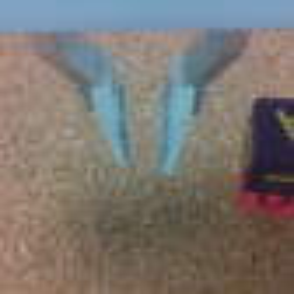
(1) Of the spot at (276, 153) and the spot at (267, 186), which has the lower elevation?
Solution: The spot at (267, 186)
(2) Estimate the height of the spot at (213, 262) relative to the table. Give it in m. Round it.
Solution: 0.00 metres
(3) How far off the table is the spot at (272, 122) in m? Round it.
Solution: 0.07 metres
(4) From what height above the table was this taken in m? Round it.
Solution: 0.21 metres
